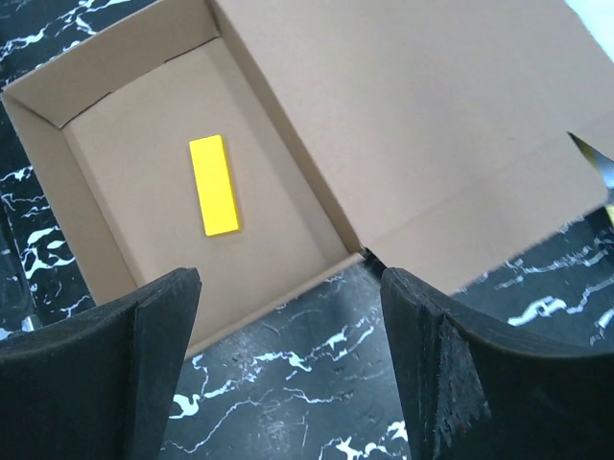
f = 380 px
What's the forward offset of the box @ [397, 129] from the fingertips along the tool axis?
That'd be 15.6 cm.
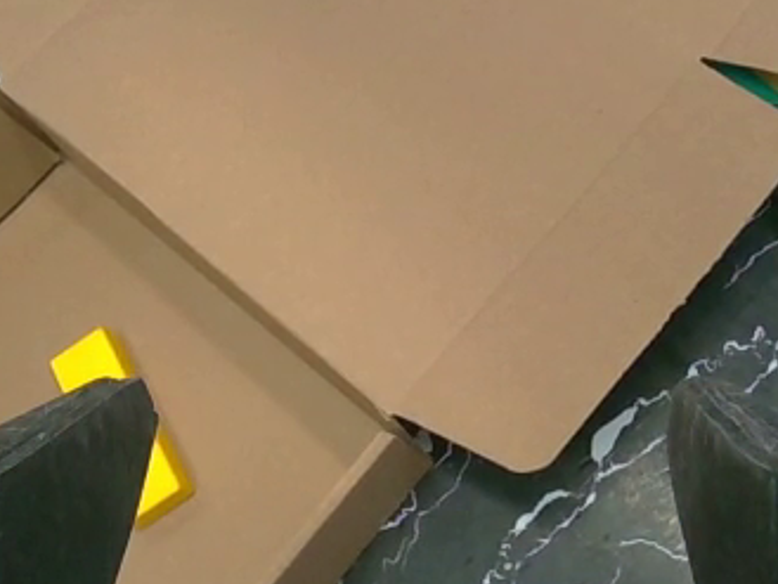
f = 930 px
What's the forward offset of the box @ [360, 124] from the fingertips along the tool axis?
That'd be 20.8 cm.
